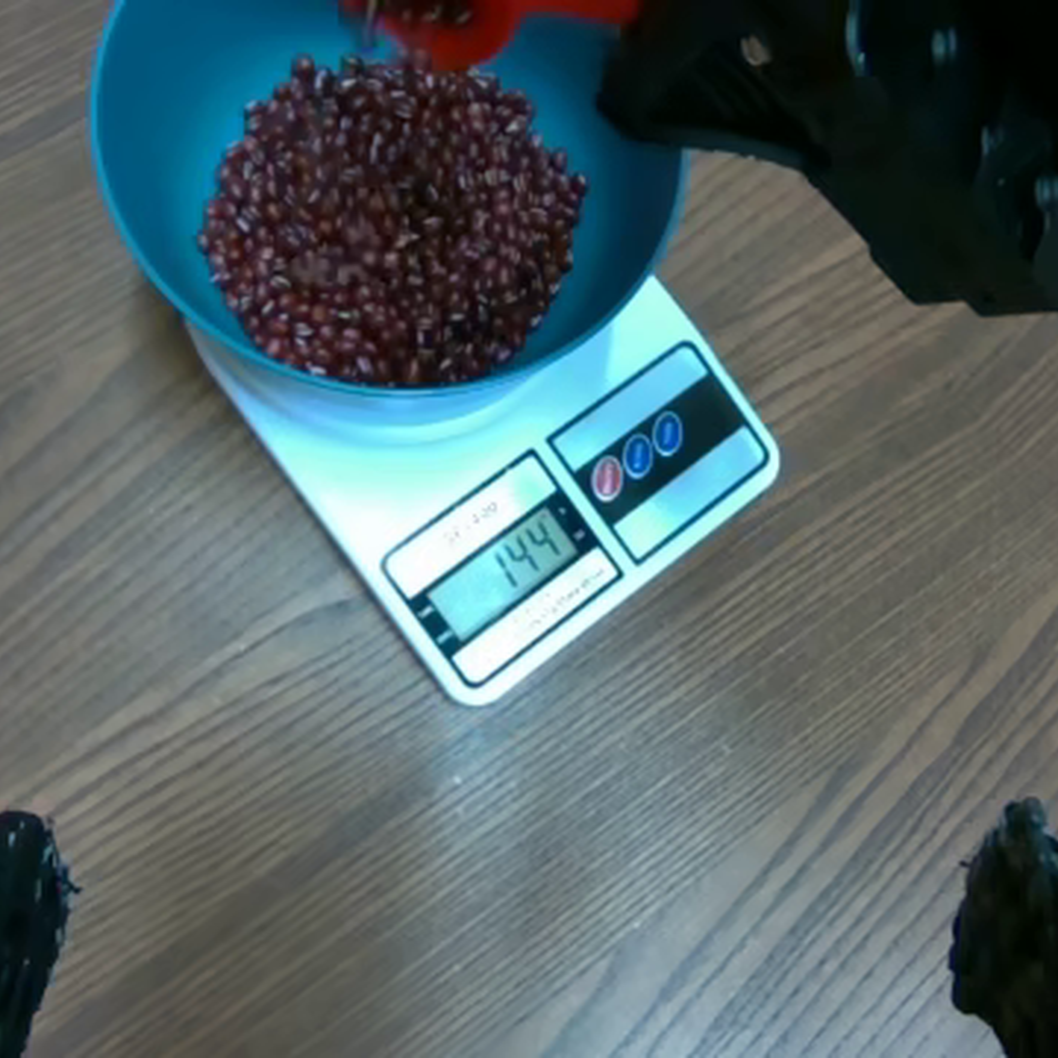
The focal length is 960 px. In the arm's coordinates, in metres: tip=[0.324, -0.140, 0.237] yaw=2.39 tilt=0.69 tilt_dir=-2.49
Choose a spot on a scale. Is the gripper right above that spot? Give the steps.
Scale: at (509, 504)
Where the gripper would land: (432, 783)
Gap right in the picture ≈ 0.023 m
Gap up in the picture ≈ 0.095 m
Picture right, in the arm's axes = (cos(yaw), sin(yaw)) = (cos(2.39), sin(2.39)) = (-0.731, 0.683)
Picture up, in the arm's axes = (-sin(yaw), cos(yaw)) = (-0.683, -0.731)
Move = gap right × picture right + gap up × picture up = 0.023 × (-0.731, 0.683) + 0.095 × (-0.683, -0.731) = (-0.082, -0.054) m
Goal = tip + move = (0.324, -0.140) + (-0.082, -0.054) = (0.242, -0.194) m
Distance to move = √((-0.082)² + (-0.054)²) = 0.098 m
Lined up (within 0.02 m)? 0.098 ≥ 0.02, so no
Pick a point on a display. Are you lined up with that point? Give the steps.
Display: at (498, 577)
Where the gripper would land: (432, 783)
Gap right in the picture ≈ 0.020 m
Gap up in the picture ≈ 0.069 m
Picture right, in the arm's axes = (cos(yaw), sin(yaw)) = (cos(2.39), sin(2.39)) = (-0.731, 0.683)
Picture up, in the arm's axes = (-sin(yaw), cos(yaw)) = (-0.683, -0.731)
Move = gap right × picture right + gap up × picture up = 0.020 × (-0.731, 0.683) + 0.069 × (-0.683, -0.731) = (-0.062, -0.037) m
Goal = tip + move = (0.324, -0.140) + (-0.062, -0.037) = (0.262, -0.177) m
Distance to move = √((-0.062)² + (-0.037)²) = 0.072 m
Lined up (within 0.02 m)? 0.072 ≥ 0.02, so no
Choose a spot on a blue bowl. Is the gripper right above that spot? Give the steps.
Blue bowl: at (195, 57)
Where the gripper would land: (432, 783)
Gap right in the picture ≈ -0.082 m
Gap up in the picture ≈ 0.219 m
Picture right, in the arm's axes = (cos(yaw), sin(yaw)) = (cos(2.39), sin(2.39)) = (-0.731, 0.683)
Picture up, in the arm's axes = (-sin(yaw), cos(yaw)) = (-0.683, -0.731)
Move = gap right × picture right + gap up × picture up = -0.082 × (-0.731, 0.683) + 0.219 × (-0.683, -0.731) = (-0.090, -0.216) m
Goal = tip + move = (0.324, -0.140) + (-0.090, -0.216) = (0.234, -0.356) m
Distance to move = √((-0.090)² + (-0.216)²) = 0.234 m
Lined up (within 0.02 m)? 0.234 ≥ 0.02, so no
